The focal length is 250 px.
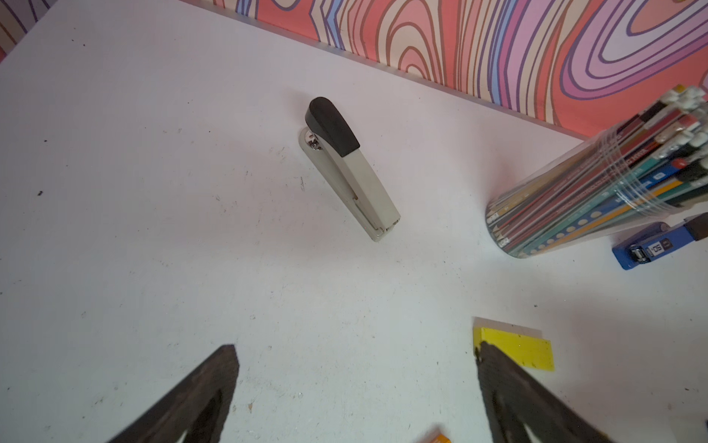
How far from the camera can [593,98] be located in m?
0.411

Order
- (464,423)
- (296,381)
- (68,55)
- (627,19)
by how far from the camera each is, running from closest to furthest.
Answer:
1. (296,381)
2. (464,423)
3. (68,55)
4. (627,19)

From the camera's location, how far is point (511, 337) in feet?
0.864

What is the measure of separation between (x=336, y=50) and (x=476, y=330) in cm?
39.9

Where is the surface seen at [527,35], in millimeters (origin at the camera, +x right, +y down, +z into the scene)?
(243, -244, 346)

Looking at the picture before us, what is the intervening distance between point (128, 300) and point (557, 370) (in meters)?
0.426

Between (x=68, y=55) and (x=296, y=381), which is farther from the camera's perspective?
(x=68, y=55)

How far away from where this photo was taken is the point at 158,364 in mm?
197

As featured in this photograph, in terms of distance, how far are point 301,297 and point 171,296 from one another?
10.8 centimetres

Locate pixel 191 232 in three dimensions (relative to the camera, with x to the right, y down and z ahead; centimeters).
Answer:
(-15.1, 1.0, 23.4)

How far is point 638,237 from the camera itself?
1.190 ft

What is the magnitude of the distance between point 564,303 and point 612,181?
0.176 m

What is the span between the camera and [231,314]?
0.723 ft

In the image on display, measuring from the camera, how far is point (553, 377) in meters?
0.274

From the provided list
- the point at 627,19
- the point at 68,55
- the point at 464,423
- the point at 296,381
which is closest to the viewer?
the point at 296,381

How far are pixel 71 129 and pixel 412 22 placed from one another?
40.9 centimetres

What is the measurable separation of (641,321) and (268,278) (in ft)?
1.568

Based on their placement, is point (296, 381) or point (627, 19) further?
point (627, 19)

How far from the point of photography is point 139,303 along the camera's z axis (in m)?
0.207

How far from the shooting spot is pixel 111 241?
0.216 metres

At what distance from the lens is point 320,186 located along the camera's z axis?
0.283 meters

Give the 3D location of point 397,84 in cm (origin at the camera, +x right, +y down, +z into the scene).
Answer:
(6.4, -18.9, 36.8)

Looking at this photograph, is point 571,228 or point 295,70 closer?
point 571,228
